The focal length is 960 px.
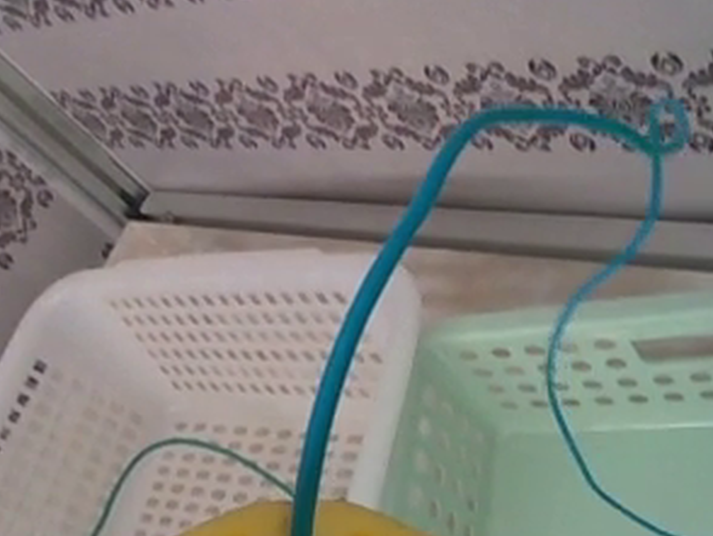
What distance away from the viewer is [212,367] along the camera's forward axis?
1.810 ft

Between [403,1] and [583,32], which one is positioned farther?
[403,1]

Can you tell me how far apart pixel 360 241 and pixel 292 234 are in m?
0.062

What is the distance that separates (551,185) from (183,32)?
0.229 metres

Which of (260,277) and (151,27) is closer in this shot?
(260,277)

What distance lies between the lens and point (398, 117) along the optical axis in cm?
53.7

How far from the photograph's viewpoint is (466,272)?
1.798 ft

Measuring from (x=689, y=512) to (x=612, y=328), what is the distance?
8.8 cm

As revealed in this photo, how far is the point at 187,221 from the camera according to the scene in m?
0.738

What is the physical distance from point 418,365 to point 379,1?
174mm

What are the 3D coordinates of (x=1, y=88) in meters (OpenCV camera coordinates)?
(-0.263, -0.132, 0.683)

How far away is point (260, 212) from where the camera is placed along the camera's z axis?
685 mm

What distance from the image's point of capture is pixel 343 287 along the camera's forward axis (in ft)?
1.461

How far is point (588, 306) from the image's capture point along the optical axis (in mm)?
387

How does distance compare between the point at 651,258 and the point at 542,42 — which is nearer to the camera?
the point at 542,42

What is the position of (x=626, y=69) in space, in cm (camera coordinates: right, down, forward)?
(12.0, -8.9, 42.7)

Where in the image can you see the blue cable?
[357,331]

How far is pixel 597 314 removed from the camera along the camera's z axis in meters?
0.385
